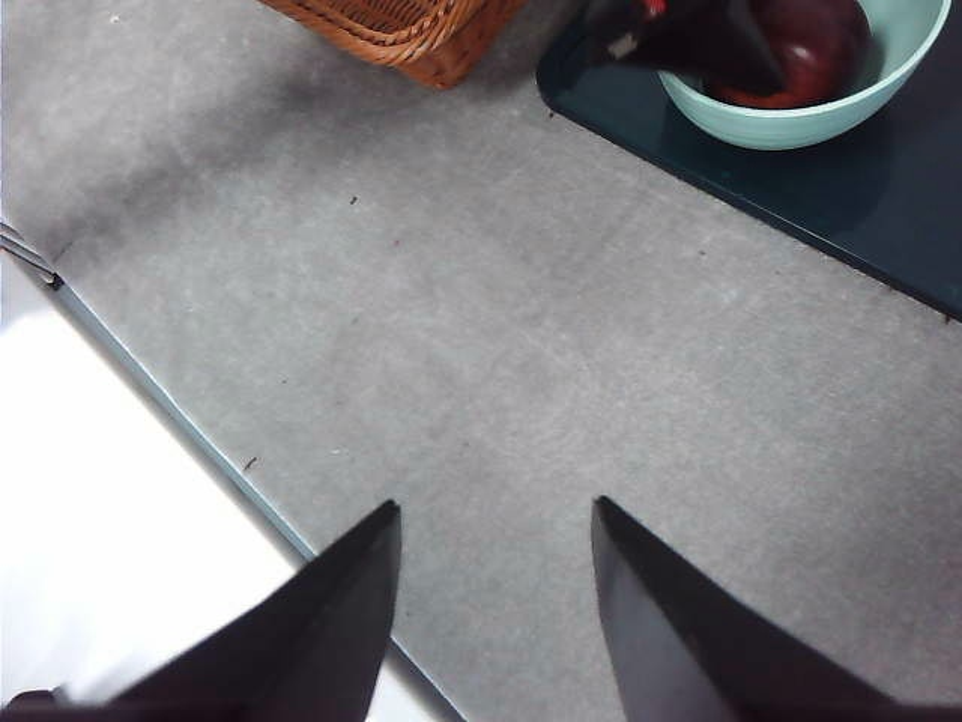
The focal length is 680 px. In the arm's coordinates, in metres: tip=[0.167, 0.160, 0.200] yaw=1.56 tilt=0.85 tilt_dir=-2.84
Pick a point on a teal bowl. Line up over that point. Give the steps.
Teal bowl: at (907, 26)
Spot straight below the gripper: (634, 602)
Offset right in the image: about 0.138 m
Offset up in the image: about 0.223 m
Image right, in the arm's axes = (cos(yaw), sin(yaw)) = (cos(1.56), sin(1.56)) = (0.011, 1.000)
Image up, in the arm's axes = (-sin(yaw), cos(yaw)) = (-1.000, 0.011)
Move = offset right * image right + offset up * image up = 0.138 * (0.011, 1.000) + 0.223 * (-1.000, 0.011) = (-0.221, 0.140) m
Target = tip + move = (0.167, 0.160) + (-0.221, 0.140) = (-0.054, 0.300) m
Length of the move = sqrt((-0.221)^2 + 0.140^2) = 0.262 m
Lined up to begin with (within 0.02 m)? 0.262 >= 0.02, so no
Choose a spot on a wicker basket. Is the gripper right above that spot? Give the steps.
Wicker basket: at (429, 38)
Spot straight below the gripper: (634, 602)
Offset right in the image: about -0.070 m
Offset up in the image: about 0.257 m
Image right, in the arm's axes = (cos(yaw), sin(yaw)) = (cos(1.56), sin(1.56)) = (0.011, 1.000)
Image up, in the arm's axes = (-sin(yaw), cos(yaw)) = (-1.000, 0.011)
Move = offset right * image right + offset up * image up = -0.070 * (0.011, 1.000) + 0.257 * (-1.000, 0.011) = (-0.258, -0.067) m
Target = tip + move = (0.167, 0.160) + (-0.258, -0.067) = (-0.091, 0.093) m
Length of the move = sqrt((-0.258)^2 + (-0.067)^2) = 0.267 m
Lined up (within 0.02 m)? 0.267 >= 0.02, so no
